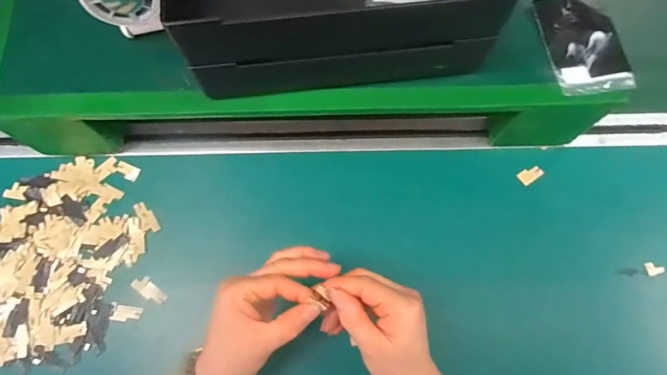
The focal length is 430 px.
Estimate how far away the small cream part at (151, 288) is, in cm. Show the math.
Edge pixels: (136, 278), (162, 302)
Actual span: about 3.8 cm
Span in the image = sqrt((162 - 136)^2 + (302 - 278)^2) = 35 px
Depth = focal length * actual span / span in the image = 430 * 3.8 / 35 = 46.7 cm
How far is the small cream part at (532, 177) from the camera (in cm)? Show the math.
Edge pixels: (520, 182), (540, 168)
Actual span: about 2.8 cm
Span in the image = sqrt((540 - 520)^2 + (182 - 168)^2) = 24 px
Depth = focal length * actual span / span in the image = 430 * 2.8 / 24 = 50.2 cm
